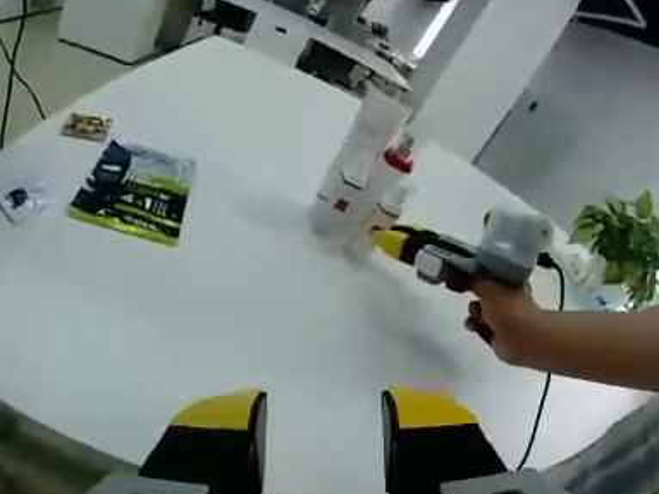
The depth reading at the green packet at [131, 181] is 34.9 centimeters.
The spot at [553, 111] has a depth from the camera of 280.9 centimeters.
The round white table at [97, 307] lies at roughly 23.6 centimeters from the camera.
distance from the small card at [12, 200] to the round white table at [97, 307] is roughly 14.8 centimeters
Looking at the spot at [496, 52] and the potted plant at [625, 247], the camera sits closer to the potted plant at [625, 247].
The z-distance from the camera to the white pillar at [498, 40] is 227.4 centimeters.
